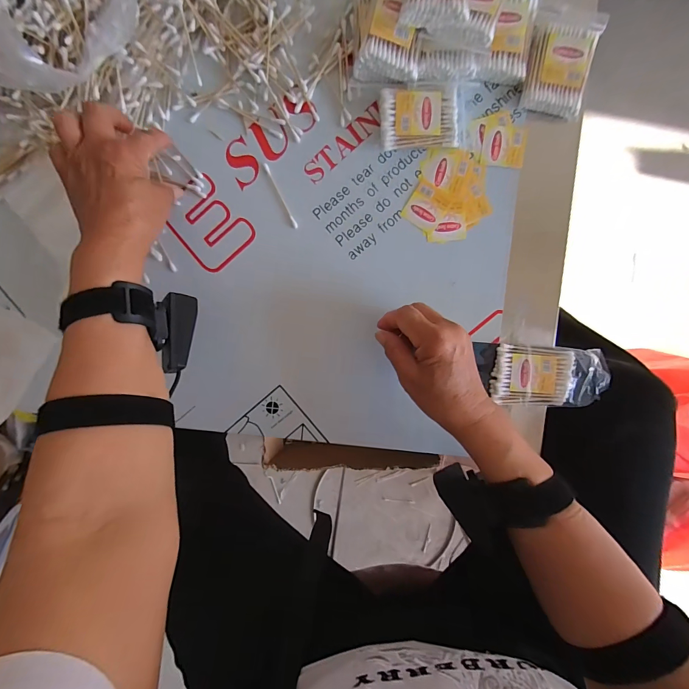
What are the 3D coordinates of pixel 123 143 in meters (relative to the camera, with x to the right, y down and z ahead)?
(-0.183, -0.166, 0.286)

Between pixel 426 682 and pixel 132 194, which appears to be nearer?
pixel 426 682

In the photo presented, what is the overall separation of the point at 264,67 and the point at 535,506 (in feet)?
1.517

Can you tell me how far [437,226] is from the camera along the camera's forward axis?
35.9 centimetres

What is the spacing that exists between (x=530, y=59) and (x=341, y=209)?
9.06 inches

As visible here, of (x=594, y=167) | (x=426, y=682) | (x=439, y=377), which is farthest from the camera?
(x=594, y=167)

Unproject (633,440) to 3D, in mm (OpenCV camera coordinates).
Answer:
(281, 94, 337)

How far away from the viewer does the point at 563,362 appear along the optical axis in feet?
1.160

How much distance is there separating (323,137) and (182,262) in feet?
0.653

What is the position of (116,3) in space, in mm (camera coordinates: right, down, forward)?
(-204, -305, 311)

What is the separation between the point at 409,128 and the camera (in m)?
0.337

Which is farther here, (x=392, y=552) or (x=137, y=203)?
(x=392, y=552)

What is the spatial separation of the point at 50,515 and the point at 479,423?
28.9cm

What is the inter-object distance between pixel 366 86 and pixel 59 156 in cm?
28.8

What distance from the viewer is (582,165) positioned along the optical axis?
801 millimetres

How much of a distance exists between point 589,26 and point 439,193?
0.206 metres

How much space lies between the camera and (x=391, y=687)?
0.626 feet

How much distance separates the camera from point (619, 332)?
833 mm

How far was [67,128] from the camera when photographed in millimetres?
286

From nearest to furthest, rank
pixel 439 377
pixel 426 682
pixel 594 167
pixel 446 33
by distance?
pixel 426 682 < pixel 439 377 < pixel 446 33 < pixel 594 167

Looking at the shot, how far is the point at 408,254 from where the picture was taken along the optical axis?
0.367 m

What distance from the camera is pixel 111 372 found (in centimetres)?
24.3
